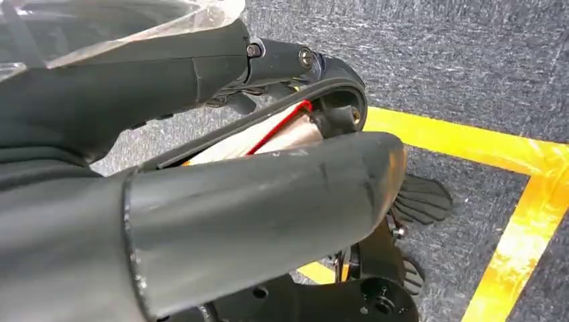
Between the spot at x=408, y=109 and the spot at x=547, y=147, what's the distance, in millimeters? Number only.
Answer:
245
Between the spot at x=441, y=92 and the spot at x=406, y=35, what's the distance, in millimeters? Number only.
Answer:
140
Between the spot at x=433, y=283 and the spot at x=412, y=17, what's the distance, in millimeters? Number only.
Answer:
589
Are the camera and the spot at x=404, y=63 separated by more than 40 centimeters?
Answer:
yes
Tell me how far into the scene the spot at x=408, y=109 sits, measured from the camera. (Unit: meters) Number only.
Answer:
0.627
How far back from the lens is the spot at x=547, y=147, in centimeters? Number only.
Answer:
50.9
